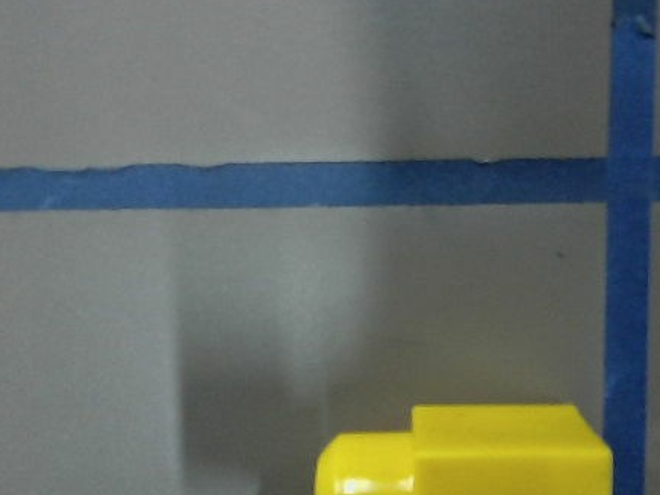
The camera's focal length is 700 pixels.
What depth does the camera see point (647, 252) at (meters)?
approximately 0.155 m

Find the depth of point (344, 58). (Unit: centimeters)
approximately 16.0 cm

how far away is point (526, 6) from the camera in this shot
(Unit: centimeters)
approximately 15.5 cm

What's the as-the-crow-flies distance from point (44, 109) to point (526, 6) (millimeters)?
approximately 111 mm

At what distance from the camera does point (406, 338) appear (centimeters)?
approximately 16.2 cm

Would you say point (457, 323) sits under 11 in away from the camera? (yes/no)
yes

